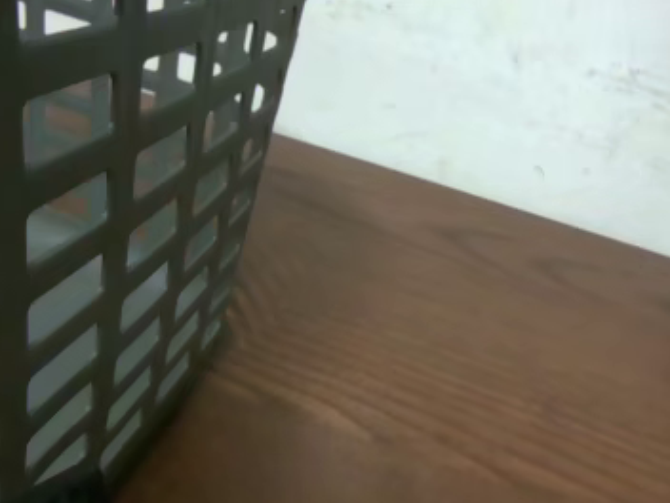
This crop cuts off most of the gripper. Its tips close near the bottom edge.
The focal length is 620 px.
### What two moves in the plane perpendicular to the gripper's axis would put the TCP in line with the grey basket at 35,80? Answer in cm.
left: 6.3 cm and up: 5.7 cm

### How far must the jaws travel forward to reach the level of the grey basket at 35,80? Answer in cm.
around 4.1 cm

